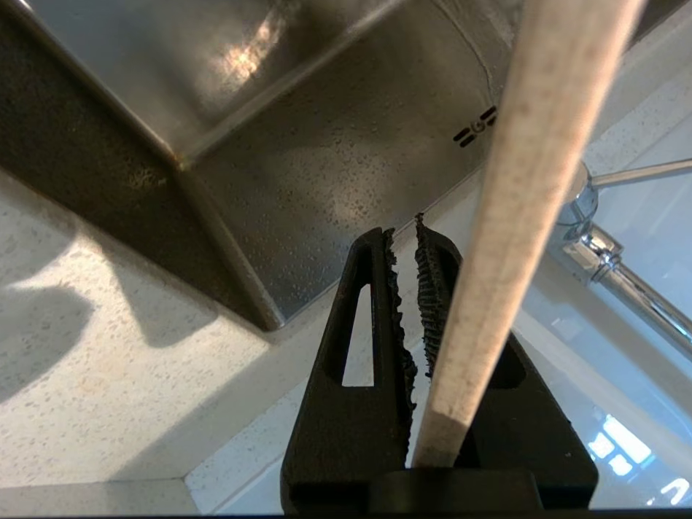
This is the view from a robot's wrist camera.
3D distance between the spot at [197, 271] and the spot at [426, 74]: 28.2 cm
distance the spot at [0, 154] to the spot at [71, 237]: 3.8 cm
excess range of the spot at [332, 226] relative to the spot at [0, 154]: 23.2 cm
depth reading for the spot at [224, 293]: 33.3 cm
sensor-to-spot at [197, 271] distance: 31.3 cm
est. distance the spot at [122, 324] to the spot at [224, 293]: 9.8 cm
